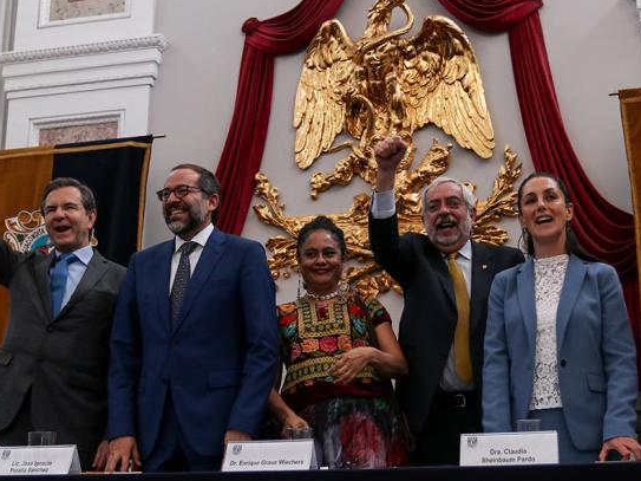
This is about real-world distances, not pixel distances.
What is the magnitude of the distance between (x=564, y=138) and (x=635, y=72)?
0.49m

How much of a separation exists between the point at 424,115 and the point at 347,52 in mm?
543

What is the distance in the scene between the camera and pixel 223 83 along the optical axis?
204 inches

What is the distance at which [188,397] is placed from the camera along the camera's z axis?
2565 millimetres

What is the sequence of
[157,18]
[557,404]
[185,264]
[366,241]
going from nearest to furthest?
1. [557,404]
2. [185,264]
3. [366,241]
4. [157,18]

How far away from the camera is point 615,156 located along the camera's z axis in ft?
14.5

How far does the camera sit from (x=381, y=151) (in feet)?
8.64

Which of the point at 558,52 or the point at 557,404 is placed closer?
the point at 557,404

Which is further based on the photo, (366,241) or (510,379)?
(366,241)

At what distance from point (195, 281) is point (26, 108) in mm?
3151

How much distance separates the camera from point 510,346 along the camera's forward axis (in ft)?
8.06

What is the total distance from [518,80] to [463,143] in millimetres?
404

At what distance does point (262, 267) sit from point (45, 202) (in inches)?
34.8

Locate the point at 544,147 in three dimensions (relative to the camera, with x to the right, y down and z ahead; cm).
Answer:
(106, -44, 447)

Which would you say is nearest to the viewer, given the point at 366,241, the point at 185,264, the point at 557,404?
the point at 557,404

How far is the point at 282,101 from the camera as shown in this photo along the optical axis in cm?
506

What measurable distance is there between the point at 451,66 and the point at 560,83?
0.54 m

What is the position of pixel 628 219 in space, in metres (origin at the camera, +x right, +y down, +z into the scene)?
(1.37, -0.09, 4.22)

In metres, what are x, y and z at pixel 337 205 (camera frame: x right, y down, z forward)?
(0.08, -0.18, 4.80)

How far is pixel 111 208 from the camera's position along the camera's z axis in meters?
4.81

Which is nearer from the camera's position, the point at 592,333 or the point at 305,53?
the point at 592,333

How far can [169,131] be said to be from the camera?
17.0ft

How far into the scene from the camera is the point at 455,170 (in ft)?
15.3
